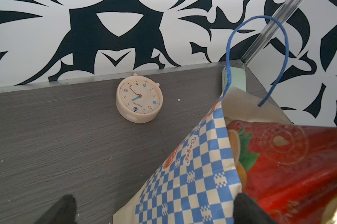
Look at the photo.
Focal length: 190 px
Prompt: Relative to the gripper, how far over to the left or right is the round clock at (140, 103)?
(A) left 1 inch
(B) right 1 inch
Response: A

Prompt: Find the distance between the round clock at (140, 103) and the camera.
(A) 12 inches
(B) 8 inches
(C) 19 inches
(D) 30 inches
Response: C

